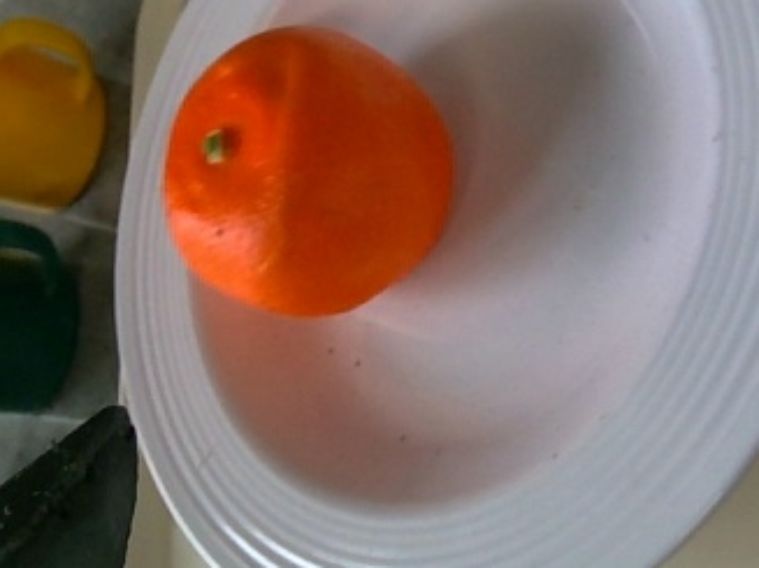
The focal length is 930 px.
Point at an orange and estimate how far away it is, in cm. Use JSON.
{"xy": [312, 156], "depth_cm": 21.2}
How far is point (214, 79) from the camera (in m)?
0.230
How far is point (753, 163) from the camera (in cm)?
17.5
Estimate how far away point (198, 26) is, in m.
0.299
